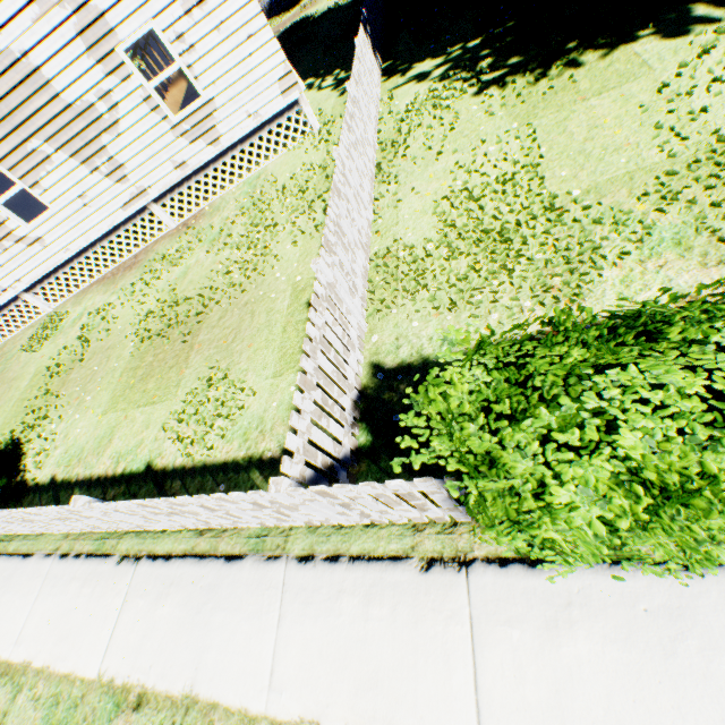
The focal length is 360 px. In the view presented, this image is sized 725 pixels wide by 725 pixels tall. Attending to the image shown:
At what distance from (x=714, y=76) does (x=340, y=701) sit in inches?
319

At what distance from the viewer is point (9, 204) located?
11938mm

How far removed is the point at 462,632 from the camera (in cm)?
276

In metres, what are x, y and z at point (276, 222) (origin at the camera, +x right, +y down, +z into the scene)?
(-1.85, -3.03, 7.86)

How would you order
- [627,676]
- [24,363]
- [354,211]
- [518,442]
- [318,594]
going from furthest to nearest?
[24,363], [354,211], [318,594], [627,676], [518,442]

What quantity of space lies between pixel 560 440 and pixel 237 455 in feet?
13.9

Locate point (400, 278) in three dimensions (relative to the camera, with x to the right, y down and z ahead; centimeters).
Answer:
(56, -124, 532)

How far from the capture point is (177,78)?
8508 millimetres

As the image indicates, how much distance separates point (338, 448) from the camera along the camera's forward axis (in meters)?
3.63

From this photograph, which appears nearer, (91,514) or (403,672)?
(403,672)

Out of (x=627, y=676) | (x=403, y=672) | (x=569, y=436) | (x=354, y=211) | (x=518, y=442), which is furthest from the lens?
(x=354, y=211)

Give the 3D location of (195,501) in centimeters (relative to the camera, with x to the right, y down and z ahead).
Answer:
(-144, 120, 312)

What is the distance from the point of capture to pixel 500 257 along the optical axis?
463 cm

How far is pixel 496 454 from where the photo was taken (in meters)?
1.79

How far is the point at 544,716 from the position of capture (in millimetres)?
2354

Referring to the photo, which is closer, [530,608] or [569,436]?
[569,436]

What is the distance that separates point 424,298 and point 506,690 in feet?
12.9

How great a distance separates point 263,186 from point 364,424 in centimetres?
772

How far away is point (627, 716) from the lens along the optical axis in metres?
2.21

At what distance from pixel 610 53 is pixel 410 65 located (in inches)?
206

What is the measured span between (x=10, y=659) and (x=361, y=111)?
10055 mm

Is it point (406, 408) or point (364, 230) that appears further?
point (364, 230)

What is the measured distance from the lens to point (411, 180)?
6.57 metres
